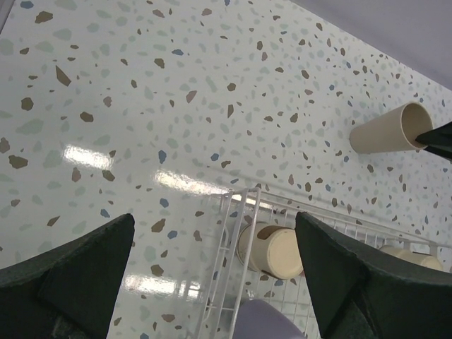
Operator: Give your best guess for how wide the beige plastic cup at <393, 132> is.
Robot: approximately 7.5 centimetres
